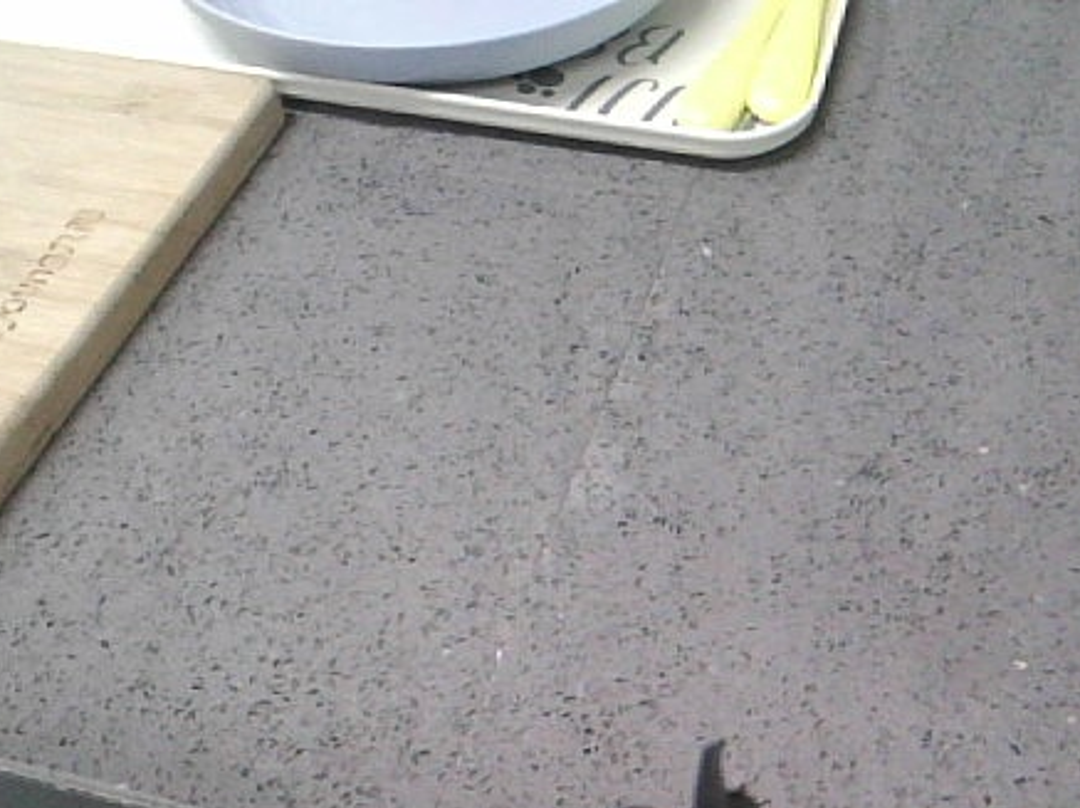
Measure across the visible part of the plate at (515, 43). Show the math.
Real size ≈ 14.0 cm
Edges: (223, 42), (604, 42)
Size in the image = 604 - 223 = 381 px
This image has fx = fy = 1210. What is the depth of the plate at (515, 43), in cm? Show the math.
Depth = focal length × real size / size in the image = 1210 × 14.0 / 381 = 44.5 cm
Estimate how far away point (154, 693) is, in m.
0.313
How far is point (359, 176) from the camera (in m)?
0.439
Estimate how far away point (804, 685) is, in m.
0.311
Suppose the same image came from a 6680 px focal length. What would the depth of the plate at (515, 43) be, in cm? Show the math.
Depth = focal length × real size / size in the image = 6680 × 14.0 / 381 = 245.5 cm
